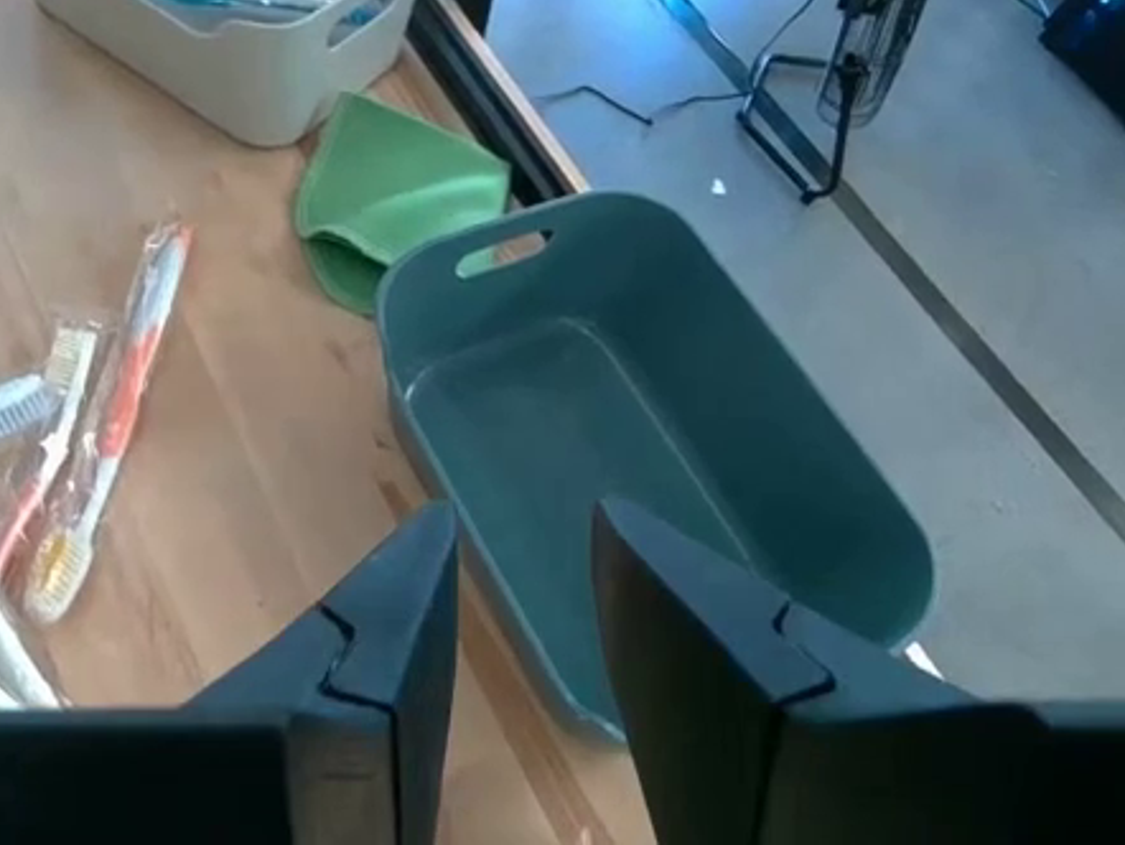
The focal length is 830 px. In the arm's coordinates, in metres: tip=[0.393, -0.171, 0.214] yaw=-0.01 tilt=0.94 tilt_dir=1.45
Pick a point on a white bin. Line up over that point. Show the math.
White bin: pixel (258, 77)
Where the gripper would land: (393, 767)
Error right in the image ≈ -0.083 m
Error up in the image ≈ 0.279 m
Image right, in the arm's axes = (cos(yaw), sin(yaw)) = (cos(-0.01), sin(-0.01)) = (1.000, -0.010)
Image up, in the arm's axes = (-sin(yaw), cos(yaw)) = (0.010, 1.000)
Move = error right × image right + error up × image up = -0.083 × (1.000, -0.010) + 0.279 × (0.010, 1.000) = (-0.080, 0.280) m
New position = tip + move = (0.393, -0.171) + (-0.080, 0.280) = (0.313, 0.109) m
Length of the move = √((-0.080)² + 0.280²) = 0.291 m
Lined up to begin with (within 0.02 m)? 0.291 ≥ 0.02, so no
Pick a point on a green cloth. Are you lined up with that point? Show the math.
Green cloth: pixel (405, 181)
Where the gripper would land: (393, 767)
Error right in the image ≈ -0.010 m
Error up in the image ≈ 0.263 m
Image right, in the arm's axes = (cos(yaw), sin(yaw)) = (cos(-0.01), sin(-0.01)) = (1.000, -0.010)
Image up, in the arm's axes = (-sin(yaw), cos(yaw)) = (0.010, 1.000)
Move = error right × image right + error up × image up = -0.010 × (1.000, -0.010) + 0.263 × (0.010, 1.000) = (-0.007, 0.263) m
New position = tip + move = (0.393, -0.171) + (-0.007, 0.263) = (0.386, 0.092) m
Length of the move = √((-0.007)² + 0.263²) = 0.263 m
Lined up (within 0.02 m)? 0.263 ≥ 0.02, so no
